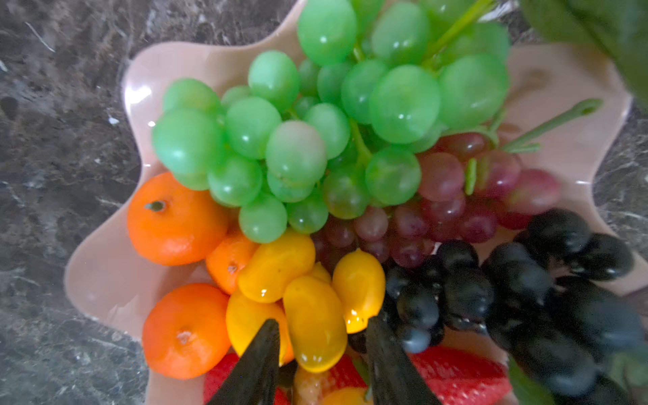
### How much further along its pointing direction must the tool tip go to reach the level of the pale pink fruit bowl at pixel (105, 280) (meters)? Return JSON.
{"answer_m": 0.022}

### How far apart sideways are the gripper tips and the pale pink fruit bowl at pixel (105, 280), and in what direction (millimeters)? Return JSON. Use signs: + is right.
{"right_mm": -106}

